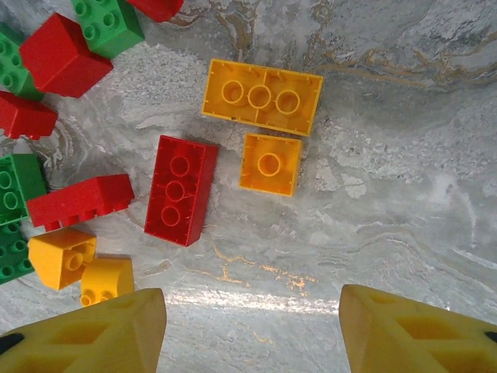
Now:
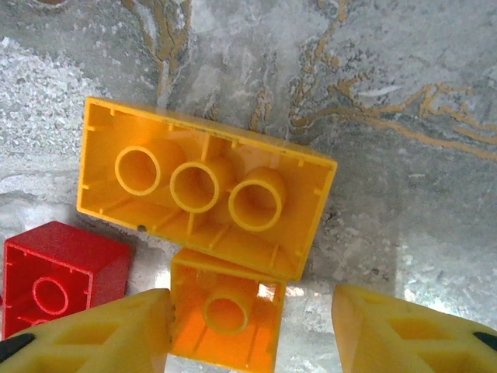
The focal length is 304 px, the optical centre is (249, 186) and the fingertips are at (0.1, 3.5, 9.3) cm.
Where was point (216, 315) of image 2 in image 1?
[264, 165]
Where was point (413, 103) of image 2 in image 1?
[362, 59]
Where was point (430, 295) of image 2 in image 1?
[382, 160]
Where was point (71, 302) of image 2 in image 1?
[191, 167]
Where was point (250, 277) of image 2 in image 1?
[283, 139]
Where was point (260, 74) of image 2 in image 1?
[288, 51]
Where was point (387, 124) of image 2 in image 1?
[351, 70]
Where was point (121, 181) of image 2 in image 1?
[224, 97]
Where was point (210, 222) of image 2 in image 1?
[264, 118]
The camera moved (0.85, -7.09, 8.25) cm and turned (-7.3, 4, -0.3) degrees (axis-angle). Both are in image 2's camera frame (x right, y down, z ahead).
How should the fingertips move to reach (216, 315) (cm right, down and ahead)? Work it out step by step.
In image 1: (264, 165)
Lens distortion: small
With the camera's turn undone = (264, 165) rotated by (7.3, -4, 0.3) degrees = (243, 126)
Shift in y = 126 − 315 = -189 px
Pixels from centre = 126 − 186 = -60 px
Depth = (focal length × move down − pixels from centre × move ahead) ÷ shift = (304 × (-7.09) − (-60) × 8.25) ÷ (-189) = (-2155.36 − (-495)) ÷ (-189) = -1660.36 ÷ (-189) = 8.8 cm
Right of the camera = (x − centre x) × depth ÷ focal length = (216 − 249) × 8.8 ÷ 304 = -1.0 cm
Down from the camera = (y − centre y) × depth ÷ focal length = (315 − 186) × 8.8 ÷ 304 = 3.7 cm
From the fingertips = (right, down, depth) − fingertips = (-1.0, 3.7, 8.8) − (0.1, 3.5, 9.3) = (-1.1, 0.2, -0.5) cm
Would closing now pinch that exact spot? yes
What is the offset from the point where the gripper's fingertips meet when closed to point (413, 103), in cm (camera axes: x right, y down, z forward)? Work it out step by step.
In image 1: (362, 59)
Lens distortion: small
With the camera's turn undone = (362, 59) rotated by (7.3, -4, 0.3) degrees = (346, 15)
Shift in y = 15 − 103 = -88 px
Pixels from centre = 15 − 186 = -171 px
Depth = (focal length × move down − pixels from centre × move ahead) ÷ shift = (304 × (-7.09) − (-171) × 8.25) ÷ (-88) = (-2155.36 − (-1410.75)) ÷ (-88) = -744.61 ÷ (-88) = 8.5 cm
Right of the camera = (x − centre x) × depth ÷ focal length = (413 − 249) × 8.5 ÷ 304 = 4.6 cm
Down from the camera = (y − centre y) × depth ÷ focal length = (103 − 186) × 8.5 ÷ 304 = -2.3 cm
From the fingertips = (right, down, depth) − fingertips = (4.6, -2.3, 8.5) − (0.1, 3.5, 9.3) = (4.5, -5.8, -0.8) cm
Would closing now pinch that exact spot? no
